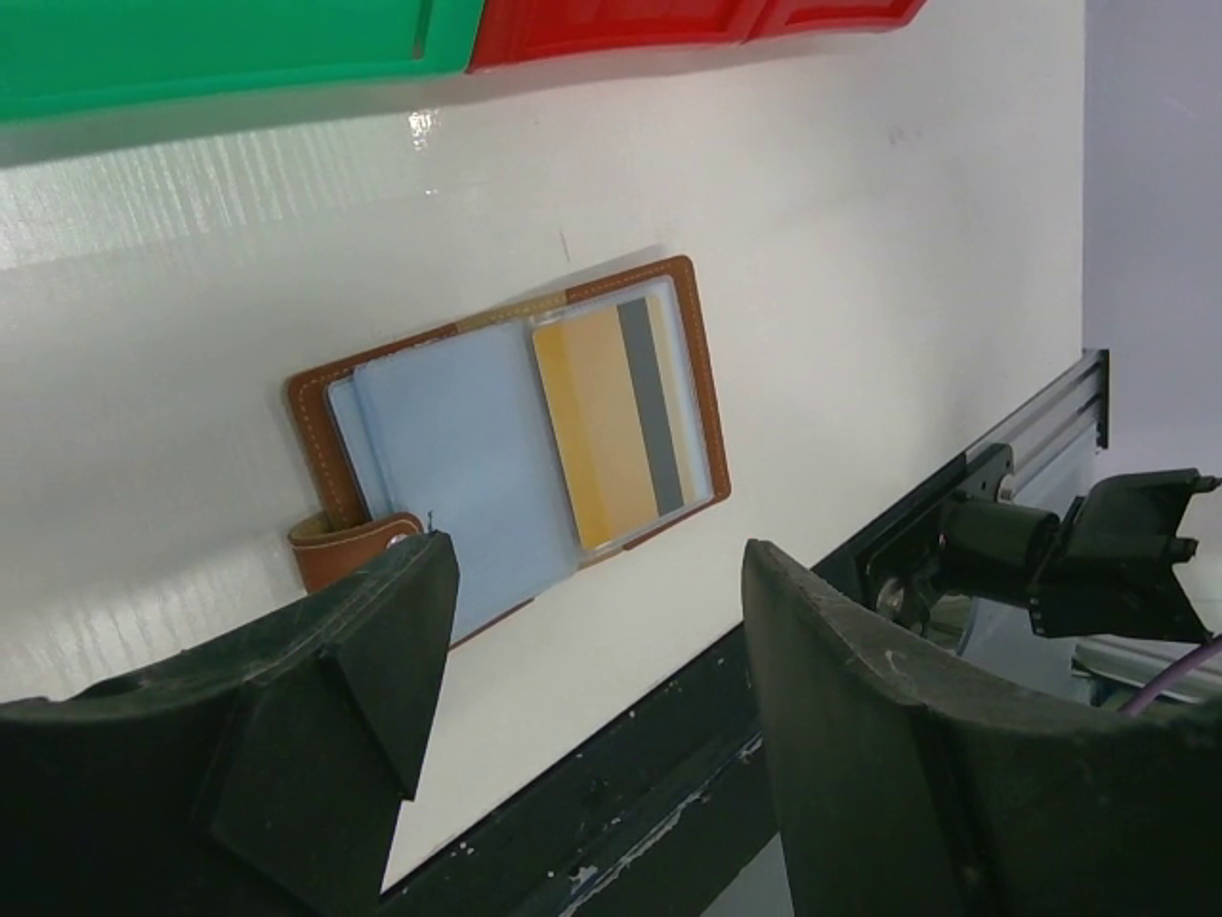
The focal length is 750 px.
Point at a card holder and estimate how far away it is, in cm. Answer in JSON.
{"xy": [371, 405], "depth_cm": 22.0}
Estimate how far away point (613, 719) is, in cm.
31.9
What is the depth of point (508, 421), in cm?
25.2
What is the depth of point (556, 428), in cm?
26.5
